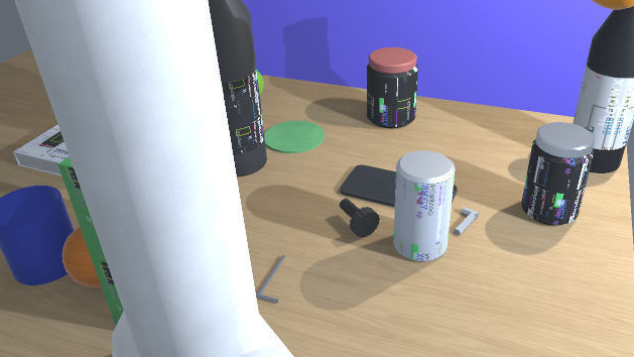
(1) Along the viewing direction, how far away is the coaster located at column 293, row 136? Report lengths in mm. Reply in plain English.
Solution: 942 mm or so.
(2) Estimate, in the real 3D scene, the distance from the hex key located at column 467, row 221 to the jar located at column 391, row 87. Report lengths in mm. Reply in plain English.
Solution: Approximately 277 mm.
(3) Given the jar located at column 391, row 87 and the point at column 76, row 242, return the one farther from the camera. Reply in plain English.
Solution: The jar located at column 391, row 87 lies farther out.
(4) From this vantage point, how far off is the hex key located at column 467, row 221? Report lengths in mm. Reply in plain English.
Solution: 733 mm from the camera.
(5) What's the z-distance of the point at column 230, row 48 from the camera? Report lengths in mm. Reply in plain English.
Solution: It's 747 mm away.
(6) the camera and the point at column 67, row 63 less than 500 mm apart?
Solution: Yep.
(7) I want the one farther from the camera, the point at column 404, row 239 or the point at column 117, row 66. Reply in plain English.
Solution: Probably the point at column 404, row 239.
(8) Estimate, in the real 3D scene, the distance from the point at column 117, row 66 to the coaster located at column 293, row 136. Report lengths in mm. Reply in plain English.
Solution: roughly 719 mm
